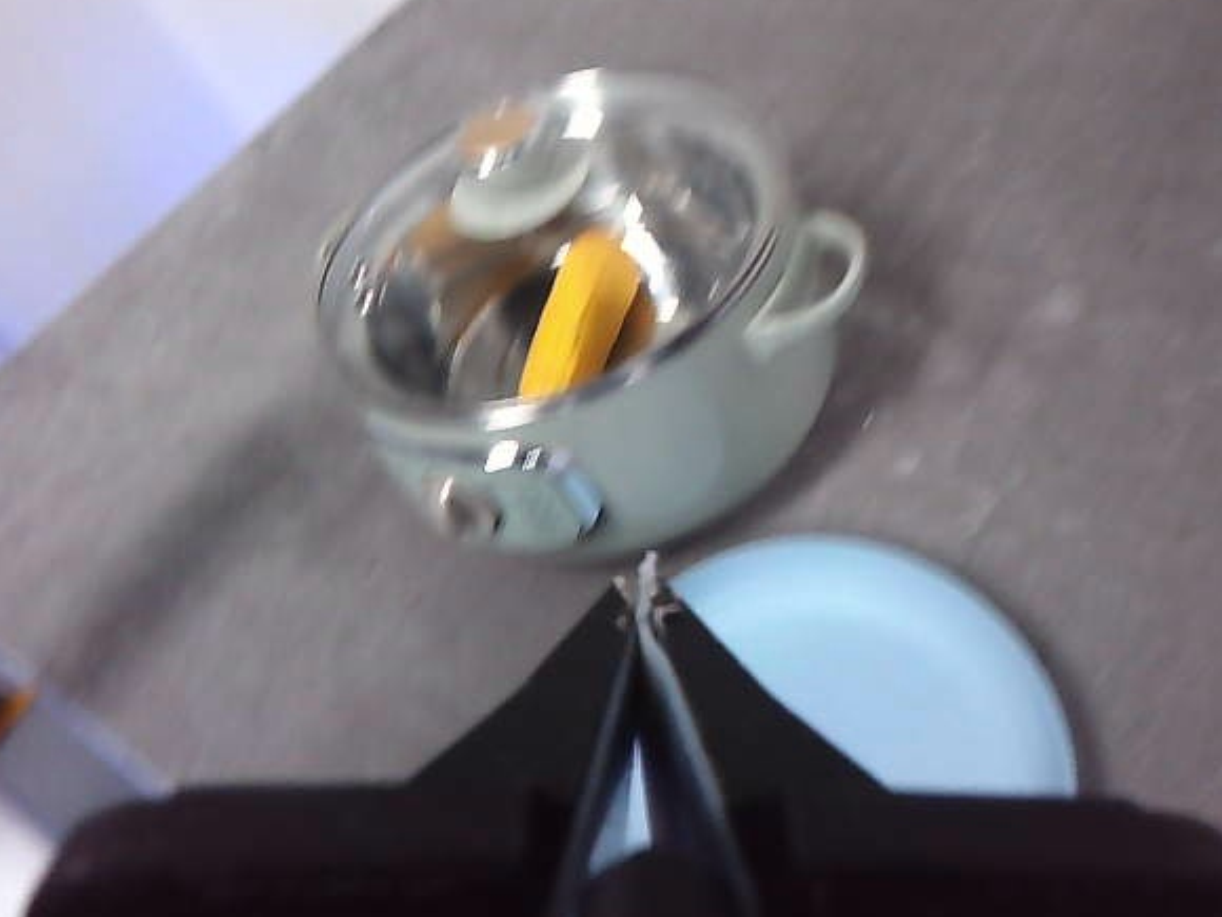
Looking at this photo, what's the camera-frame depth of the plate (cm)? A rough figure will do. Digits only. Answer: 42
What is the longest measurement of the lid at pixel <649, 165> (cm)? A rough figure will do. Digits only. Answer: 22
